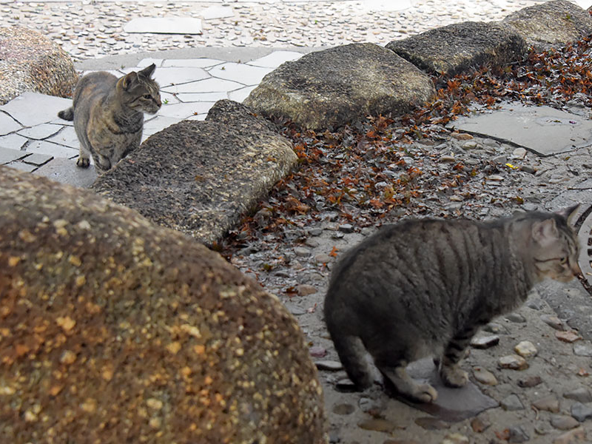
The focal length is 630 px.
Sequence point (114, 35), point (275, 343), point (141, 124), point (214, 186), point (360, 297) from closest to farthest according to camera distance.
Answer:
point (275, 343)
point (360, 297)
point (214, 186)
point (141, 124)
point (114, 35)

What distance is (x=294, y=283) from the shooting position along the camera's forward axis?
401 centimetres

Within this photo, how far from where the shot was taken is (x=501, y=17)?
34.8 feet

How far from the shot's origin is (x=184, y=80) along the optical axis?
8059mm

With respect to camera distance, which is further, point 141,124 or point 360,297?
point 141,124

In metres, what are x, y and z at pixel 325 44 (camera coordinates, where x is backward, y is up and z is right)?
(-9.32, 2.62, 0.44)

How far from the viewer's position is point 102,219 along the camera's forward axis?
2107 mm

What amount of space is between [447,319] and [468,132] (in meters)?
3.40

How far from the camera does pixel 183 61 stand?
862 centimetres

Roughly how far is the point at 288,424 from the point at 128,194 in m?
2.55

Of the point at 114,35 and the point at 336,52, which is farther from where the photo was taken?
the point at 114,35

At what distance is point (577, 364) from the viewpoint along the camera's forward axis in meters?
3.23

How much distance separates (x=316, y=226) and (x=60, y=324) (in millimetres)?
2889

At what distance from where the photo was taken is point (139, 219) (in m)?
2.29

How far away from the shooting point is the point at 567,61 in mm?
7693

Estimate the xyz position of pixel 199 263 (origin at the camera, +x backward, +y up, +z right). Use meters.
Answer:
(-2.18, -0.14, -0.33)

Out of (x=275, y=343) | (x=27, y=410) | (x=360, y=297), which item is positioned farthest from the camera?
(x=360, y=297)

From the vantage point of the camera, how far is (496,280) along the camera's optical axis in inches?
118

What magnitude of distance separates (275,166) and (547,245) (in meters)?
2.42

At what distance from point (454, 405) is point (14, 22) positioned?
30.7ft

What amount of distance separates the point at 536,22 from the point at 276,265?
6.30 meters

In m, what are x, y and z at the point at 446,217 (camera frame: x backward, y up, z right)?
(-4.55, 0.03, 1.09)

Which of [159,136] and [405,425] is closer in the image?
[405,425]
